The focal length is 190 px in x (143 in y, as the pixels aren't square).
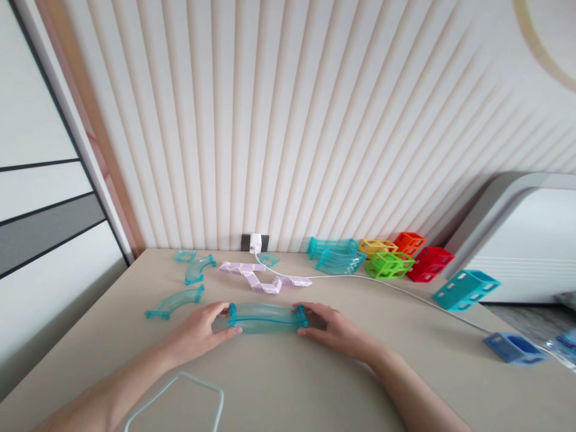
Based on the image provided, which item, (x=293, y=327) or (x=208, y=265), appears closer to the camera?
(x=293, y=327)

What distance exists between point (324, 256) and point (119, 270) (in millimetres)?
606

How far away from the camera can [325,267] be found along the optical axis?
604 mm

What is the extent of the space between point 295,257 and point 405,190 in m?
0.42

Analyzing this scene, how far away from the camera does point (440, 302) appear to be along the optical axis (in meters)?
0.57

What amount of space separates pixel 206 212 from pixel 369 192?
1.524 feet

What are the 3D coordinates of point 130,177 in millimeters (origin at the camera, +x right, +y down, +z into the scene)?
(-399, -128, 412)

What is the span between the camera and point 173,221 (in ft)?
1.69

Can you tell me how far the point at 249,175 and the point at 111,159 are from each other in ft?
1.10

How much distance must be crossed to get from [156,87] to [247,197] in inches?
13.78

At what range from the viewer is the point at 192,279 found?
17.95 inches

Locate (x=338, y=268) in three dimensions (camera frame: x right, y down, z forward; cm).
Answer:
(14.9, 21.1, 61.6)

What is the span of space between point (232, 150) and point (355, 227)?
47.4 cm

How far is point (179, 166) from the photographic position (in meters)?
0.41

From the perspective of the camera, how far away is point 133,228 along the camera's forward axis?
516 mm

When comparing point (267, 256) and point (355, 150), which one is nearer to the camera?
point (355, 150)

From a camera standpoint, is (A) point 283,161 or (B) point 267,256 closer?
(A) point 283,161

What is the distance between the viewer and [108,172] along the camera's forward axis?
0.39m

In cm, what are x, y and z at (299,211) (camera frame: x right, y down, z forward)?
(3.1, -1.6, 56.1)

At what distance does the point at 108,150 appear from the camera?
36.1 cm

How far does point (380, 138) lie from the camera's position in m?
0.45
